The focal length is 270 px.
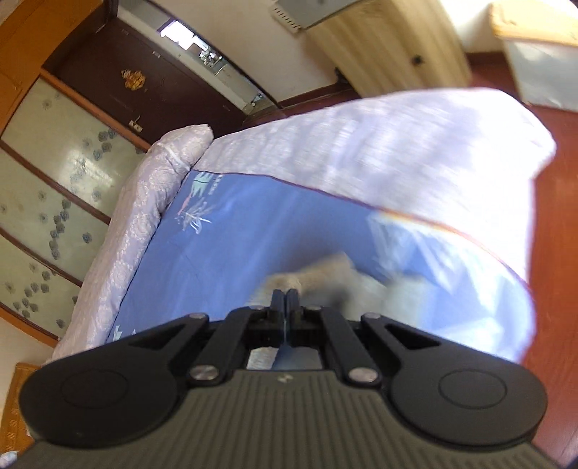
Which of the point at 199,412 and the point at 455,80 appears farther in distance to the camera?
the point at 455,80

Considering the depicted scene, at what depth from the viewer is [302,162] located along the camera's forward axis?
414 millimetres

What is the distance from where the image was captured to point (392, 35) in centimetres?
64.7

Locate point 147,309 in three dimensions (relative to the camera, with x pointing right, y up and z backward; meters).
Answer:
(-0.355, -0.193, -0.615)

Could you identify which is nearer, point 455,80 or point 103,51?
point 455,80

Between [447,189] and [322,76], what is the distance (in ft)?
5.03

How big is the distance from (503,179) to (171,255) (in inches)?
27.20

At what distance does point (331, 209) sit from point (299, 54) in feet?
4.86

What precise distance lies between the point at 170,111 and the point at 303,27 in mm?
1864

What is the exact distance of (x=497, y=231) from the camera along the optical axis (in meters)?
0.18

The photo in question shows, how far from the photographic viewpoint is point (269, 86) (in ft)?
5.98

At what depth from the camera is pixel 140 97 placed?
202.3 centimetres

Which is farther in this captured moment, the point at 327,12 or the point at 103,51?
the point at 103,51

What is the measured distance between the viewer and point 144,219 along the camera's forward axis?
85.1cm

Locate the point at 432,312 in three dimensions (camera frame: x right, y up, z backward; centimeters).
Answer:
(11.1, -5.9, -17.7)

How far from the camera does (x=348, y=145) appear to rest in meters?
0.35

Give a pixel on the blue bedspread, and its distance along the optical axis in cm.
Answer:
(224, 252), 44.7 cm

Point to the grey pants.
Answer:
(325, 281)

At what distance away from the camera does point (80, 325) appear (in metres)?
1.05
